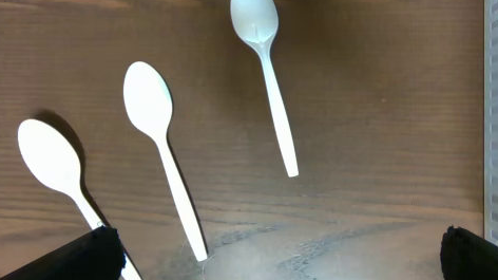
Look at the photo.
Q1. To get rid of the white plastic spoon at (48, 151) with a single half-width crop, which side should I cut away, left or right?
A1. Left

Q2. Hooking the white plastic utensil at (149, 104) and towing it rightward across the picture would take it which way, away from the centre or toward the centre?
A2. Toward the centre

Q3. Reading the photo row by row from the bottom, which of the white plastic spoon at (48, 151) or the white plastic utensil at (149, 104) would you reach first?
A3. The white plastic spoon

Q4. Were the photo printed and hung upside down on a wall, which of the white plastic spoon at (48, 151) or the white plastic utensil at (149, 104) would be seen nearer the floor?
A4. The white plastic utensil

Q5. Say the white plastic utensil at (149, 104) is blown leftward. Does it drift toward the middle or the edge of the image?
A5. The edge

